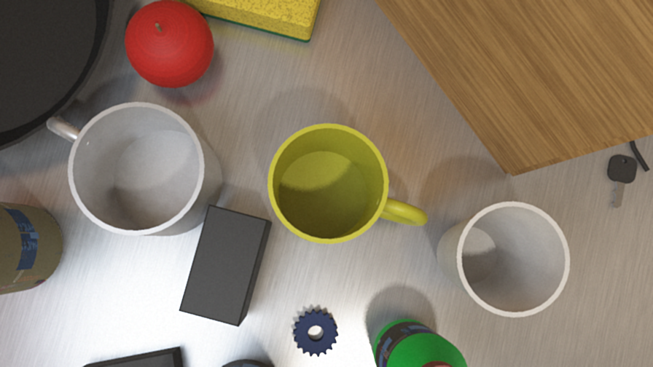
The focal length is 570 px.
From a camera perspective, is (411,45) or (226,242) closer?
(226,242)

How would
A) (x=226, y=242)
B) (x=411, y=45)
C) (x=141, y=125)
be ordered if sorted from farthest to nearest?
(x=411, y=45) > (x=141, y=125) > (x=226, y=242)

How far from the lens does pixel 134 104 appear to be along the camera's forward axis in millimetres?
372

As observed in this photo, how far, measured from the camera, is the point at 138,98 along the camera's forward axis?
45.8cm

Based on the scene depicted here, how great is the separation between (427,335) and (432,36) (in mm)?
213

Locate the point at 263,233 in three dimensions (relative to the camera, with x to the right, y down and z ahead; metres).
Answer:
(-0.043, 0.034, 0.392)

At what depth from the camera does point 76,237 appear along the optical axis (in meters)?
0.45

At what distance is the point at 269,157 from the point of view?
1.501ft

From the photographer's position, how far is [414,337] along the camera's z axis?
37.2 cm

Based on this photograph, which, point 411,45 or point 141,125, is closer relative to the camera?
point 141,125

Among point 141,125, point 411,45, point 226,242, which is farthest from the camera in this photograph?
point 411,45

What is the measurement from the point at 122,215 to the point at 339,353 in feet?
0.65

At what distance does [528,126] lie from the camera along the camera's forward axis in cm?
37.9

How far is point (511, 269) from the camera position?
1.396 ft

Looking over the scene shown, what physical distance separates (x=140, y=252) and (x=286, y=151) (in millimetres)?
158

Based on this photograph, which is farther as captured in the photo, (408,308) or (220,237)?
(408,308)

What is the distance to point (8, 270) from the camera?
1.191 feet

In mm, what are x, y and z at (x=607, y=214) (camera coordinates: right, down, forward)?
(229, 25, 465)

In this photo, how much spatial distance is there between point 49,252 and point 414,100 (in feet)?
0.99

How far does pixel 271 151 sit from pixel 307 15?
10.9 centimetres

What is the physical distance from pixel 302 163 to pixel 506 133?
156mm

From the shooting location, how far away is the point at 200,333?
44.2cm

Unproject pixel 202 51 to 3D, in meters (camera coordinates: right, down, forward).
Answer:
(-0.091, -0.097, 0.418)
